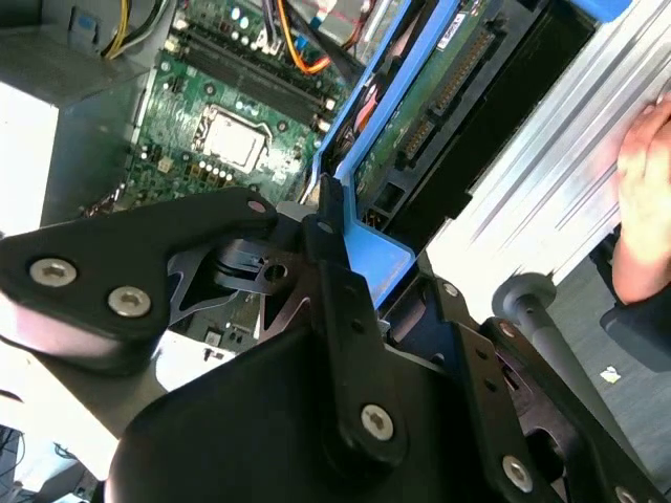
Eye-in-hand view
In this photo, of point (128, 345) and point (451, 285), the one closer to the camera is point (128, 345).
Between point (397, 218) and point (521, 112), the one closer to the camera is point (521, 112).
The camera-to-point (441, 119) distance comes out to 5 inches.
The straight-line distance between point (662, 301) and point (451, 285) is 22 inches.
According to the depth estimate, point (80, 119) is 12 inches from the camera.
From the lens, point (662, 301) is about 21 inches away.
